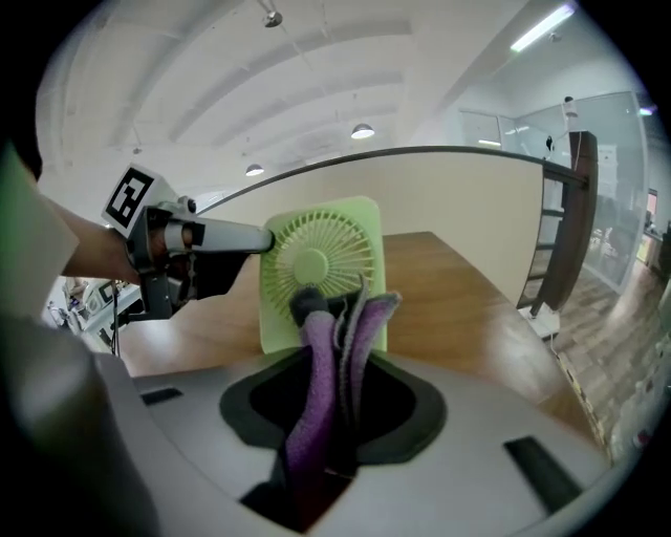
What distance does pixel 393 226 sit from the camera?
19.63 inches

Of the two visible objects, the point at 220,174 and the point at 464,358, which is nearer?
the point at 464,358

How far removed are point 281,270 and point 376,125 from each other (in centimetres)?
589.5

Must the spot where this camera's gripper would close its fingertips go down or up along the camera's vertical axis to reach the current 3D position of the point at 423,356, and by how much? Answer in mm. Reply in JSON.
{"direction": "down", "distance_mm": 33}

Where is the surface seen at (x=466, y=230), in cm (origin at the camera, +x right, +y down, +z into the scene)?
(44.2, -13.9, 44.8)

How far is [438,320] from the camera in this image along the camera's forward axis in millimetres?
170

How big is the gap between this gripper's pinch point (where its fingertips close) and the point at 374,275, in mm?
68

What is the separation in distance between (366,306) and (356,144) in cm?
612.7

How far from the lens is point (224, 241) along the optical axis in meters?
0.124

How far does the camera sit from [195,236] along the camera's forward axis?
11.0 cm

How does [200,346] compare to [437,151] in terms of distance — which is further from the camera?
[437,151]

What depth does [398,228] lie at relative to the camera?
19.60 inches

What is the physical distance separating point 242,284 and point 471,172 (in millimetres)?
771

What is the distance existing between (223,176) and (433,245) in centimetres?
607.3

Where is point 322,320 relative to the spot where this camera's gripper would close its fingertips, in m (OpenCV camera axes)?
(-0.003, -0.020, -0.005)

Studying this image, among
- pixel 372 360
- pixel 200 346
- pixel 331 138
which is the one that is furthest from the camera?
pixel 331 138

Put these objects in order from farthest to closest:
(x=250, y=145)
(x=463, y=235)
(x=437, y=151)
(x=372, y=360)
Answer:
1. (x=250, y=145)
2. (x=463, y=235)
3. (x=437, y=151)
4. (x=372, y=360)

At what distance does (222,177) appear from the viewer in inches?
155.90

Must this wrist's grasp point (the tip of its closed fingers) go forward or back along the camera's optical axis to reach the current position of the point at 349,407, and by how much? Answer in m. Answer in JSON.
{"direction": "back", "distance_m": 0.028}

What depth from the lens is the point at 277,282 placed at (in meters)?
0.155

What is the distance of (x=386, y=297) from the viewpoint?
0.317ft

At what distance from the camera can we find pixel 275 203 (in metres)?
0.540

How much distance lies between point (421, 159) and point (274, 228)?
0.494 meters

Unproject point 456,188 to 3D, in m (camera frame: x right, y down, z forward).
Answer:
(0.379, -0.262, 0.400)

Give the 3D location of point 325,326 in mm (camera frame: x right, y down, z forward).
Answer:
(-8, 37, 99)

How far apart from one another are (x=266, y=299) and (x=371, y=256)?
0.117 meters

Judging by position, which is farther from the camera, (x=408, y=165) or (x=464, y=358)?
(x=408, y=165)
